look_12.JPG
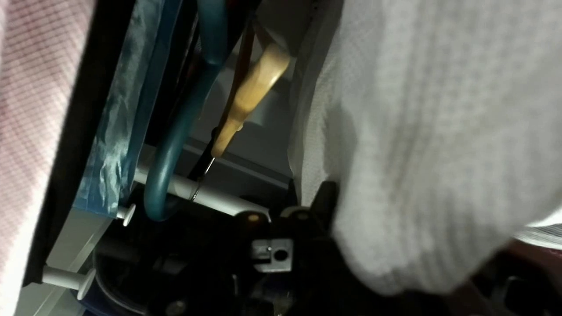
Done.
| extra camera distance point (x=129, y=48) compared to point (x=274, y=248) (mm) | 72 |
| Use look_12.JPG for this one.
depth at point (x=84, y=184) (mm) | 227 |
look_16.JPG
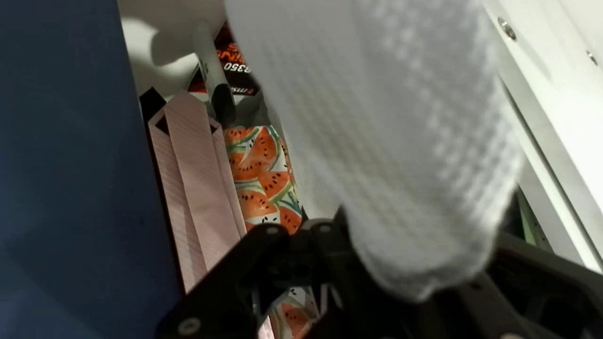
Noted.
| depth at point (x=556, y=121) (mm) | 635 |
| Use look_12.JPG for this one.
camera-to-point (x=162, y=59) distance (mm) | 200 |
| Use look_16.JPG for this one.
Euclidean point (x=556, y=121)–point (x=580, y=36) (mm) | 736 |
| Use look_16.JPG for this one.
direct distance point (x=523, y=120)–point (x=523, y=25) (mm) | 314 |
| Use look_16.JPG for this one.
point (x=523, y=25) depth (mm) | 803 |
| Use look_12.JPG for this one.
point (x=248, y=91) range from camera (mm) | 169 |
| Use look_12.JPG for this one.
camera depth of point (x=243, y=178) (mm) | 668 |
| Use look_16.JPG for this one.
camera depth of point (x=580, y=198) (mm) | 574 |
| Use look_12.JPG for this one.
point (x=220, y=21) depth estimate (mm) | 199 |
